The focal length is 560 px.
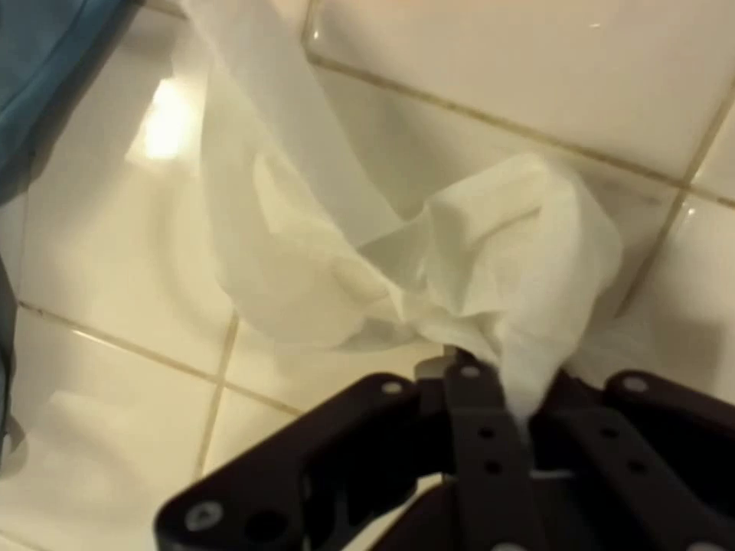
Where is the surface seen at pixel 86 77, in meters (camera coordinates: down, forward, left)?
(-0.061, 0.175, 0.087)

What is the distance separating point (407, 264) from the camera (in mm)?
152

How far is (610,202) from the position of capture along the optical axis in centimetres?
15.1

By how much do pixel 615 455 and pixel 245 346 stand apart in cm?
12.9

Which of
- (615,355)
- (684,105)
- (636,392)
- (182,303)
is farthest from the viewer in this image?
(182,303)

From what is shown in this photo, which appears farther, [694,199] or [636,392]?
[694,199]

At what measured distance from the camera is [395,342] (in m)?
0.161

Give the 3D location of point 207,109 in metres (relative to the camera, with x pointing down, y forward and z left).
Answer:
(-0.048, 0.162, 0.046)

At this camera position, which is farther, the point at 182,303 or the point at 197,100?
the point at 182,303

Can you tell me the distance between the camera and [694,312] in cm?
15.4

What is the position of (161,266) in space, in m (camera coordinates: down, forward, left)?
(-0.003, 0.189, 0.069)

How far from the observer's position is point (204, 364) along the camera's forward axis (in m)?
0.196

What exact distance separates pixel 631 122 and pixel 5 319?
0.722 feet

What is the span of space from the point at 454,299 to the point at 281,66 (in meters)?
0.075

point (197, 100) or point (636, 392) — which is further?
point (197, 100)

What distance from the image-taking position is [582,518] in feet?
0.281

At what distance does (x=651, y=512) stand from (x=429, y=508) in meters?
0.032

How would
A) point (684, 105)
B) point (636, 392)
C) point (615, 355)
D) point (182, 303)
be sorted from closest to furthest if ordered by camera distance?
point (636, 392)
point (684, 105)
point (615, 355)
point (182, 303)

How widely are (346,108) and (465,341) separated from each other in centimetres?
7.4

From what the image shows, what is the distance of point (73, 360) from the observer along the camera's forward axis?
0.209 metres

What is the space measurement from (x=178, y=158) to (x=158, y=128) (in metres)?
0.011

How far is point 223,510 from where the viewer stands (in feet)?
0.283

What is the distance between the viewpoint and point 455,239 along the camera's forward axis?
5.96 inches
